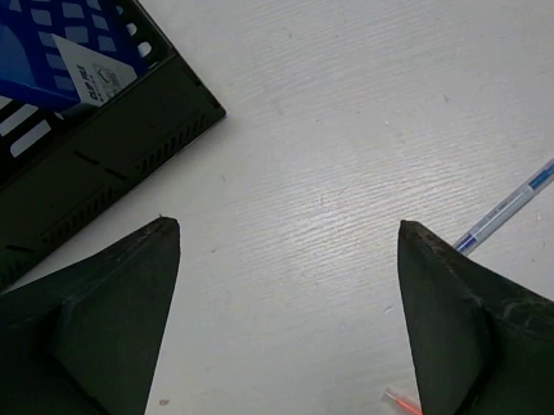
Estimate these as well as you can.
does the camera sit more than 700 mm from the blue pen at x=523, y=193 no
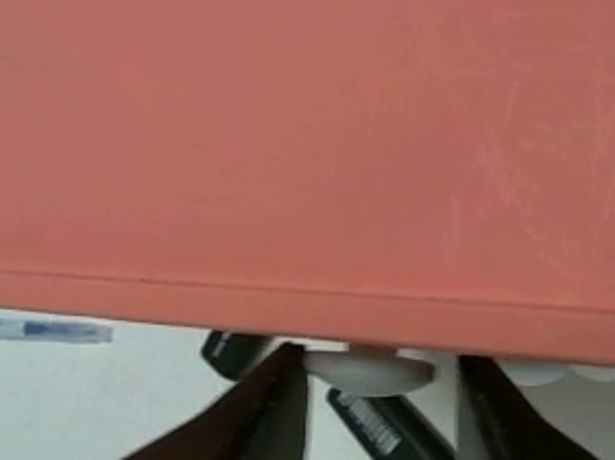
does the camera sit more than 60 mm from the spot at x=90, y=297 yes
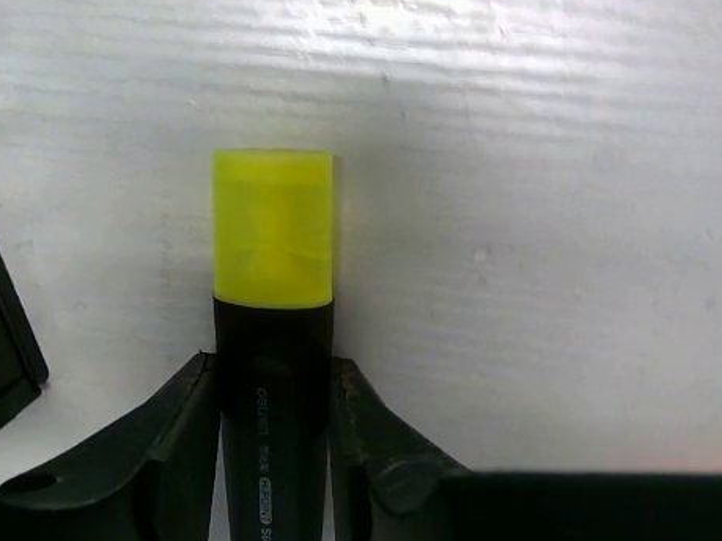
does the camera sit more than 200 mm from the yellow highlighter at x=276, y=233 no
